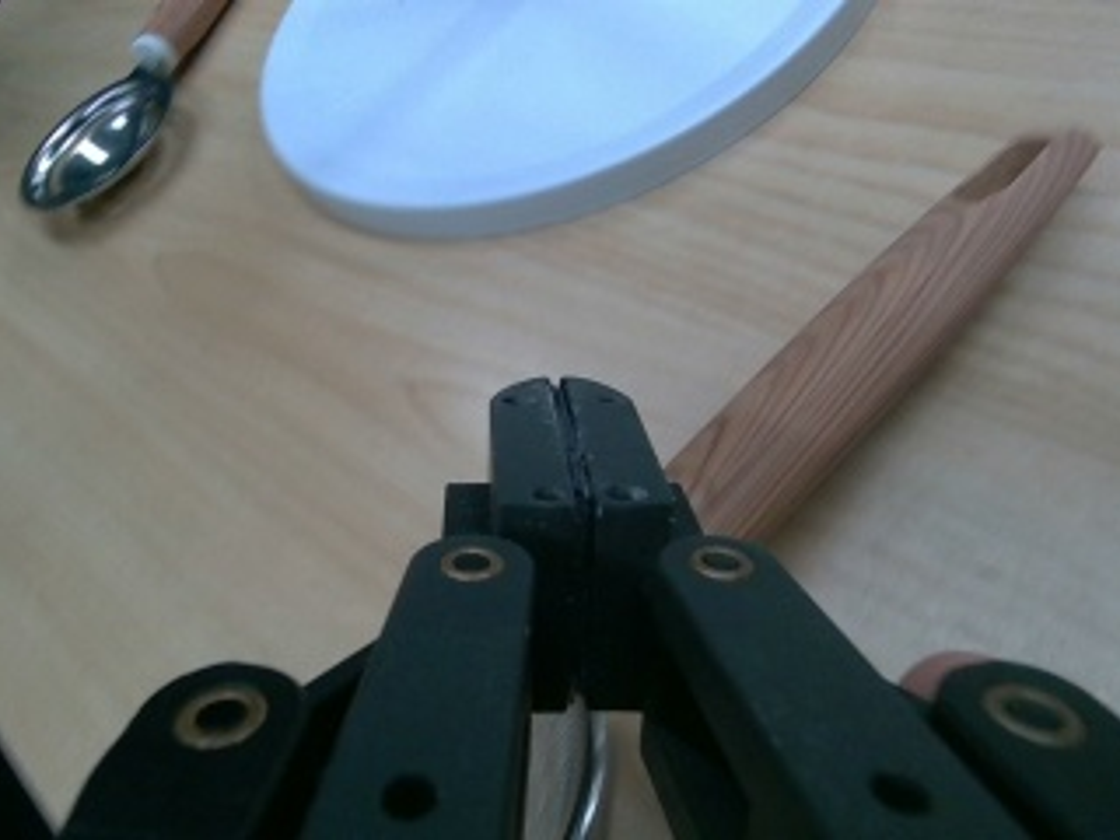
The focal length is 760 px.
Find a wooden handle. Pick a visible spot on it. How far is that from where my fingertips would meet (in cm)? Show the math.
Where the fingertips would meet: at (568, 463), depth ≈ 11.2 cm
Wooden handle: at (806, 407), depth ≈ 13.0 cm
Ahead = object depth − fingertip depth = 13.0 − 11.2 = 1.8 cm
Right of the fingertips ≈ 4.2 cm
Down from the fingertips ≈ -0.9 cm
Total distance = √(ahead² + right² + down²) = √(1.8² + 4.2² + (-0.9)²) = 4.7 cm
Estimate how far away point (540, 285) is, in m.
0.192
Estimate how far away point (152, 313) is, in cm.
24.8
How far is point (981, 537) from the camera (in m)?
0.129
